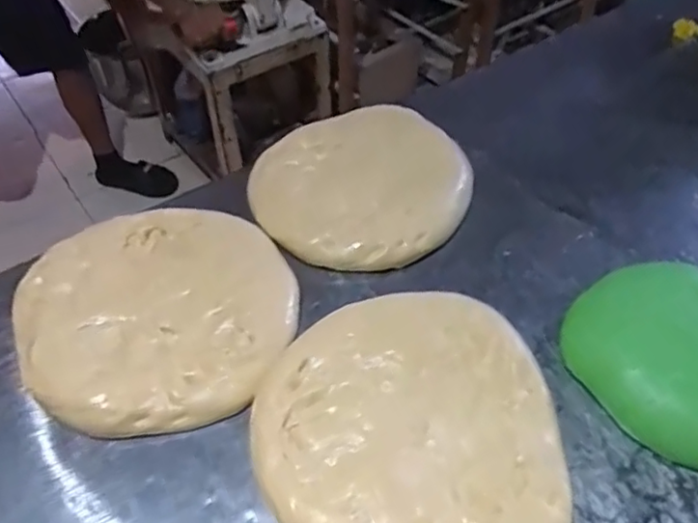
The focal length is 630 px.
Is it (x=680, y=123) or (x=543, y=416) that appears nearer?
(x=543, y=416)

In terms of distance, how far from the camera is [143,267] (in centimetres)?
67.2

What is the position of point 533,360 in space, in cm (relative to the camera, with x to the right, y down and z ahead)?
(17.9, 9.6, 61.2)

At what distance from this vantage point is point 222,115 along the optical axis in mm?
1777

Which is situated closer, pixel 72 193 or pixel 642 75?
pixel 642 75

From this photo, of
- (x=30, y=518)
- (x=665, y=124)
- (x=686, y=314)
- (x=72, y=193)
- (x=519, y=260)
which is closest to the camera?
(x=30, y=518)

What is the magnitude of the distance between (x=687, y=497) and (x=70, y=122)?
7.489ft

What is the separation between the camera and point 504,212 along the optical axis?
754 millimetres

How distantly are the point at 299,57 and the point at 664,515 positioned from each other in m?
1.54

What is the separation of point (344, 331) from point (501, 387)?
15.5 centimetres

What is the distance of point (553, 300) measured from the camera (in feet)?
2.23

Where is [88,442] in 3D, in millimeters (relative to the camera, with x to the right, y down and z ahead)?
(-232, 161, 561)

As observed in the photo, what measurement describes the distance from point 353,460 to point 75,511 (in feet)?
0.77

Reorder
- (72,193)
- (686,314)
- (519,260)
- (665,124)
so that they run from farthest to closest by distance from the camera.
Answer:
(72,193) > (665,124) > (519,260) > (686,314)

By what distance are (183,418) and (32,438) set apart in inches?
5.48

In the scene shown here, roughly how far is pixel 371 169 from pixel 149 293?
28.5cm

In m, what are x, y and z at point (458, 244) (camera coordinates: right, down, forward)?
(0.125, -0.019, 0.724)

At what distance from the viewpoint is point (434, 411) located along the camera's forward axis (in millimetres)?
561

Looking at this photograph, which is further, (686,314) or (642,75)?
(642,75)

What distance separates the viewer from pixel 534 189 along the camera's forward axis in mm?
781

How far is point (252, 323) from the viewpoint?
0.62 m

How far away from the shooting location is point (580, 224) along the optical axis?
744 millimetres

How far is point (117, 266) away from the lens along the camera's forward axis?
2.192ft
